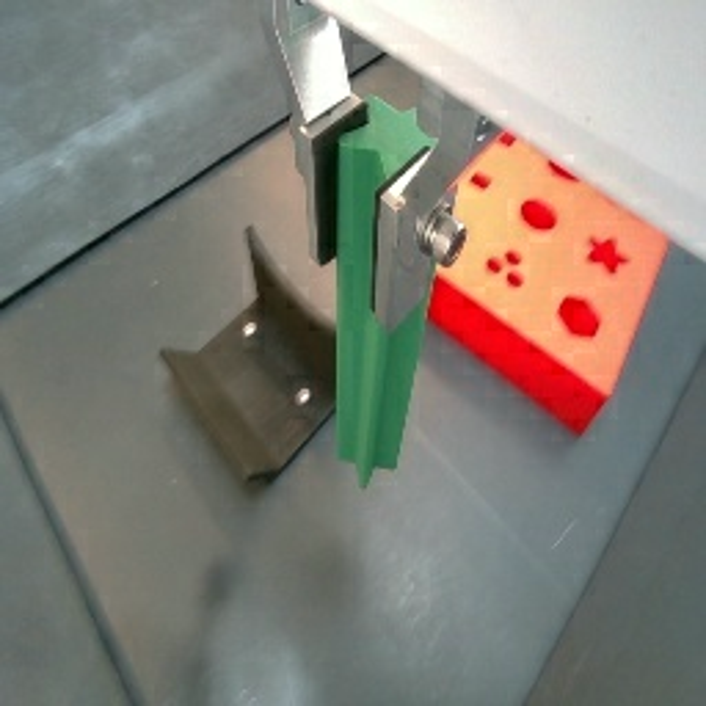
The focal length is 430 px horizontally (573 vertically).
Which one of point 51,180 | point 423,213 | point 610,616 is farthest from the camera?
point 51,180

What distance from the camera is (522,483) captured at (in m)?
0.347

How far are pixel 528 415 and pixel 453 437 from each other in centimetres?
7.0

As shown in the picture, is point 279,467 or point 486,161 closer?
point 279,467

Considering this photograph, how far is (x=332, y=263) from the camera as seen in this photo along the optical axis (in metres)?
0.453

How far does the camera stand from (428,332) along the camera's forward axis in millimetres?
413

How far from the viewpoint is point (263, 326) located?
0.405 meters

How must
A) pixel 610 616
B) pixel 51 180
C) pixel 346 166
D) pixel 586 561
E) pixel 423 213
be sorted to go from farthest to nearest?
pixel 51 180, pixel 586 561, pixel 610 616, pixel 346 166, pixel 423 213

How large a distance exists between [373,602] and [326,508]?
6.3 centimetres

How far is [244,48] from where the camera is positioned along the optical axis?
533 millimetres

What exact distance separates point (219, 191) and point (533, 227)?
0.349 m

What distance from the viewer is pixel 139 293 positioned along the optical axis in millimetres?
433

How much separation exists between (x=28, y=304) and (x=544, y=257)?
500 millimetres

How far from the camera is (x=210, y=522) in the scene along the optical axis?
0.332 meters

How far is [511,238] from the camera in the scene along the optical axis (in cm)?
40.0

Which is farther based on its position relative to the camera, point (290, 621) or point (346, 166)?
point (290, 621)

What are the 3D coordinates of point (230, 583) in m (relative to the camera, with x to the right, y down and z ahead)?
(-0.084, 0.126, 0.312)

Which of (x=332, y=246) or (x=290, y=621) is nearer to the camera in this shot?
(x=332, y=246)

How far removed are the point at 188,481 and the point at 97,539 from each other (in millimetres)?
72

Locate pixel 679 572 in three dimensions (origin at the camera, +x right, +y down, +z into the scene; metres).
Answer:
(0.216, 0.106, 0.276)

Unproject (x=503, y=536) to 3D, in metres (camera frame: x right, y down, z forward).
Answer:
(0.122, 0.106, 0.329)

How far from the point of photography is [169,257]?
1.492 ft

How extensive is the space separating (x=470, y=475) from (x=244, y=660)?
0.651 feet
